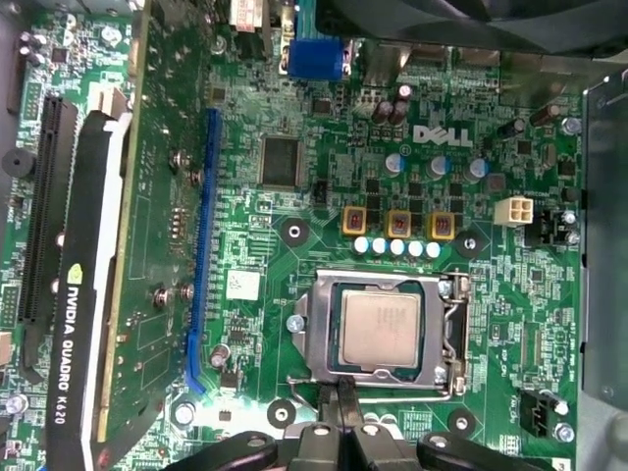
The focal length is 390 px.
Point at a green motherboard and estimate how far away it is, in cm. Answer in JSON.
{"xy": [308, 181], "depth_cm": 16.5}
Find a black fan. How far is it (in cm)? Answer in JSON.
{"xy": [587, 28], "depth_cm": 11.0}
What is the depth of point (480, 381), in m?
0.163
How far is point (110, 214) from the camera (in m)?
0.091
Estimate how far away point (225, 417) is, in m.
0.156
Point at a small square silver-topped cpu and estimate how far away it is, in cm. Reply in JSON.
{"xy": [380, 326], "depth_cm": 15.8}
